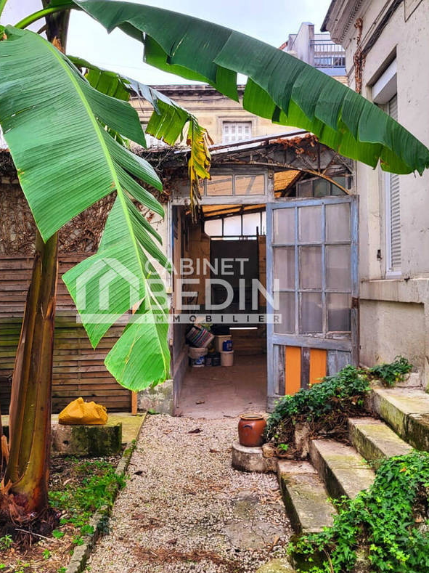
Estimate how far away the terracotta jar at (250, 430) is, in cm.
485.9
